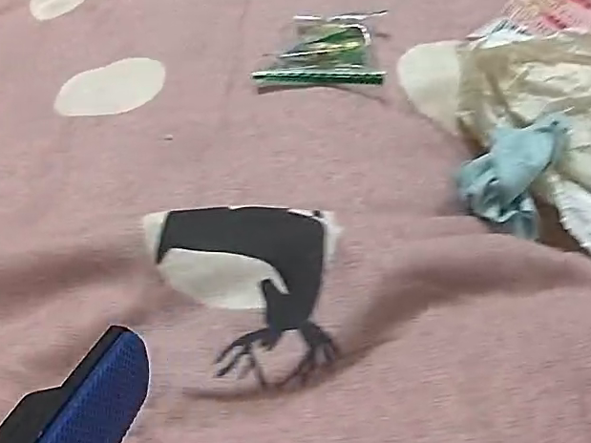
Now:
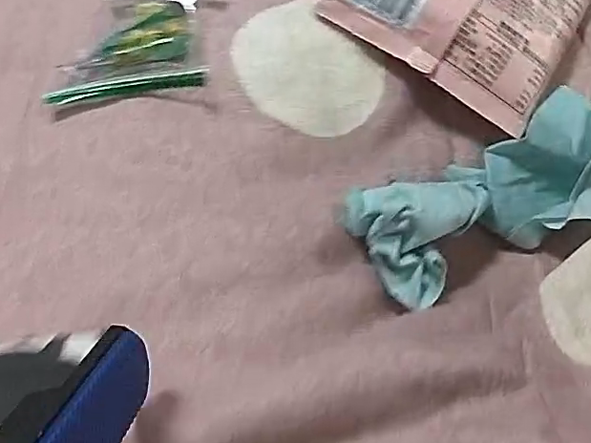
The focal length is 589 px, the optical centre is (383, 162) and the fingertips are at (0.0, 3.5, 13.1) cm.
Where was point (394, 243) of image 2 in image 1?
[495, 204]
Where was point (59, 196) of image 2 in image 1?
[265, 139]
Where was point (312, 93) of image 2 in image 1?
[454, 104]
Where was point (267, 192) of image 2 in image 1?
[423, 160]
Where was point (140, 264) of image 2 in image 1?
[334, 185]
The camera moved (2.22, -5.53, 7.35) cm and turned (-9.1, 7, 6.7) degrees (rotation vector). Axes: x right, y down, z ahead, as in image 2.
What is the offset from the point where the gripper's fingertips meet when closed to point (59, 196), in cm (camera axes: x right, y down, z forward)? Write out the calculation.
Match in image 1: (265, 139)
Lens distortion: large, but it has little effect on this depth
With the camera's turn undone = (265, 139) rotated by (9.1, -7, -6.7) degrees = (177, 61)
Disparity in y = 61 - 196 = -135 px
Pixels from centre = 61 - 162 = -101 px
Depth = (focal length × move down - pixels from centre × move ahead) / disparity = (589 × (-5.53) - (-101) × 7.35) / (-135) = (-3257.17 - (-742.35)) / (-135) = -2514.82 / (-135) = 18.6 cm
Right of the camera ≈ -11.5 cm
Down from the camera ≈ 1.2 cm
From the fingertips = (right, down, depth) - fingertips = (-11.5, 1.2, 18.6) - (0.0, 3.5, 13.1) = (-11.5, -2.3, 5.5) cm
Between the fingers? no
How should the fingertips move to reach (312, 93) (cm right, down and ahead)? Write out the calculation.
Match in image 1: (454, 104)
Lens distortion: small
With the camera's turn undone = (454, 104) rotated by (9.1, -7, -6.7) degrees = (370, 4)
Disparity in y = 4 - 93 = -89 px
Pixels from centre = 4 - 162 = -158 px
Depth = (focal length × move down - pixels from centre × move ahead) / disparity = (589 × (-5.53) - (-158) × 7.35) / (-89) = (-3257.17 - (-1161.3)) / (-89) = -2095.87 / (-89) = 23.5 cm
Right of the camera = (x - centre x) × depth / focal length = (312 - 383) × 23.5 / 589 = -2.8 cm
Down from the camera = (y - centre y) × depth / focal length = (93 - 162) × 23.5 / 589 = -2.8 cm
From the fingertips = (right, down, depth) - fingertips = (-2.8, -2.8, 23.5) - (0.0, 3.5, 13.1) = (-2.8, -6.3, 10.4) cm
Between the fingers? no
